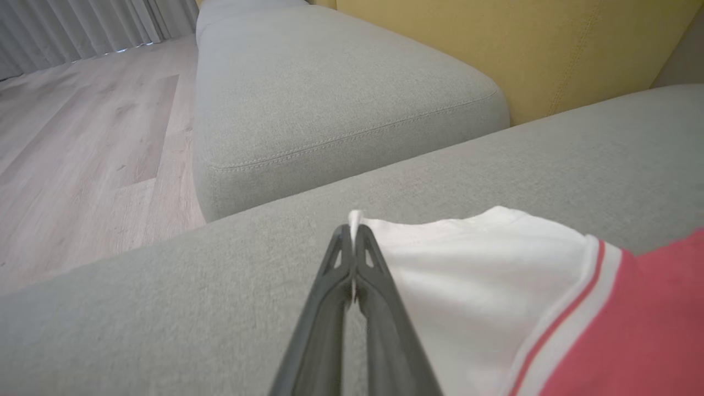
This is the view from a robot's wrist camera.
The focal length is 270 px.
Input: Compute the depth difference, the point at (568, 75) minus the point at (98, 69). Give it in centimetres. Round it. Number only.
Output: -165
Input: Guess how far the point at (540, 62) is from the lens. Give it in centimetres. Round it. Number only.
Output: 45
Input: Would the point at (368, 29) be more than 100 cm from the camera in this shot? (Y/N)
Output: N
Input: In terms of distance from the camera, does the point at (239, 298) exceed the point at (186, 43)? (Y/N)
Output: N
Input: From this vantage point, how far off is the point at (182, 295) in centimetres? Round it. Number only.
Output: 18
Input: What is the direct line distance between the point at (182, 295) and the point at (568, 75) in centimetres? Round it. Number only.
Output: 61
